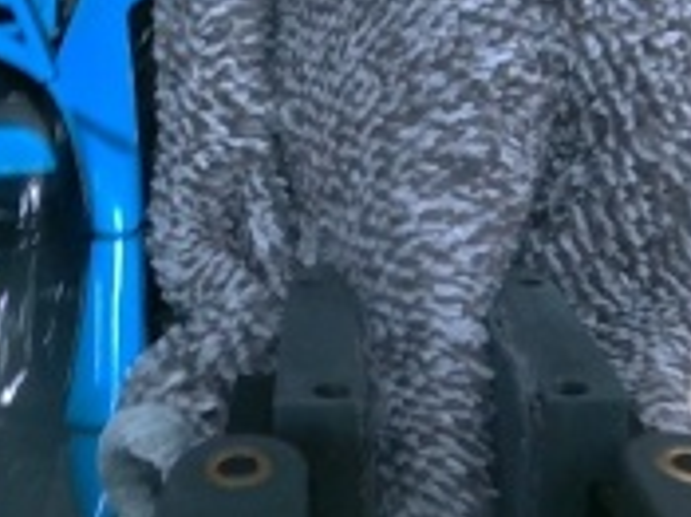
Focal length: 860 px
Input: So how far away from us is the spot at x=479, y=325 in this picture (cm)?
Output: I'd say 8.1 cm.
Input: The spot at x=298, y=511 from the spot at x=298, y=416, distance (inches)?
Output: About 0.4 in.
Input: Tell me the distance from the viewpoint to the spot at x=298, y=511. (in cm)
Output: I'd say 6.1 cm.
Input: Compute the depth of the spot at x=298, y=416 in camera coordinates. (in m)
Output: Close to 0.068 m.
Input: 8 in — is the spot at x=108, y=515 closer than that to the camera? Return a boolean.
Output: True
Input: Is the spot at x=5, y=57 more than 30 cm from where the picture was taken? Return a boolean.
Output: False
